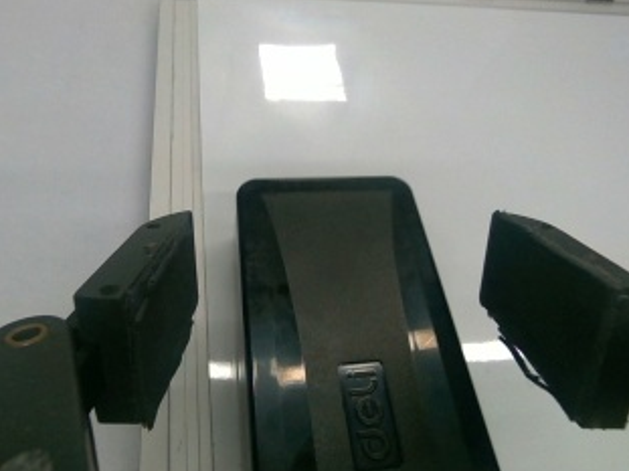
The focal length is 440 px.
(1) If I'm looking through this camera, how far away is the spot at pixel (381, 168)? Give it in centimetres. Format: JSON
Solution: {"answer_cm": 16.9}
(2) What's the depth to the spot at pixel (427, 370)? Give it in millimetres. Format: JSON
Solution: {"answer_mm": 95}
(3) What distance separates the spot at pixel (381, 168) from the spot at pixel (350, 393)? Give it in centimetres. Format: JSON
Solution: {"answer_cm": 9.9}
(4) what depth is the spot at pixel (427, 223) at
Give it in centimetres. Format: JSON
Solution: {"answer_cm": 16.0}
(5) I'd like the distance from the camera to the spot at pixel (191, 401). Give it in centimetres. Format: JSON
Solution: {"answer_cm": 10.9}
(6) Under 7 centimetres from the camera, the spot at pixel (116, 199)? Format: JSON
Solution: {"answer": false}
